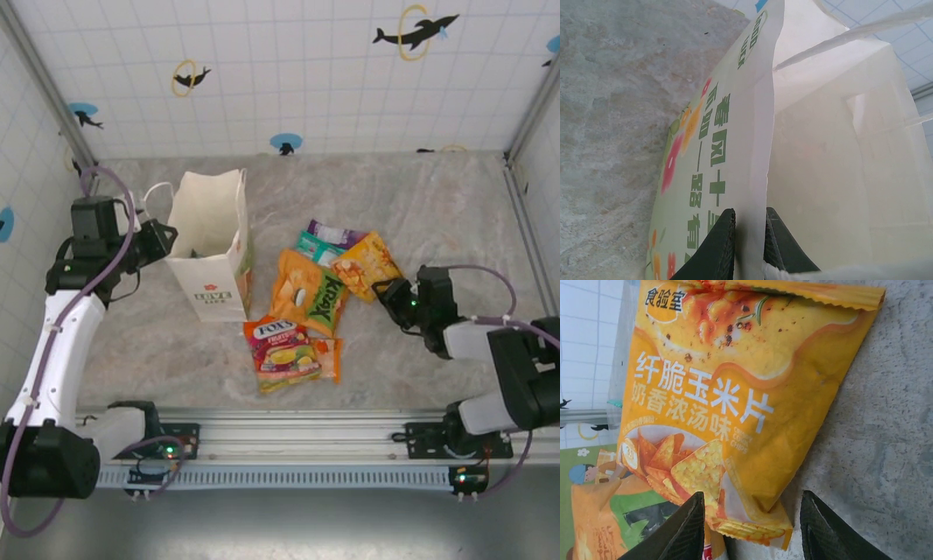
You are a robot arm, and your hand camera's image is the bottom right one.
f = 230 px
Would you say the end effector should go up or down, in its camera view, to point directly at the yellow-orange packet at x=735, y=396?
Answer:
up
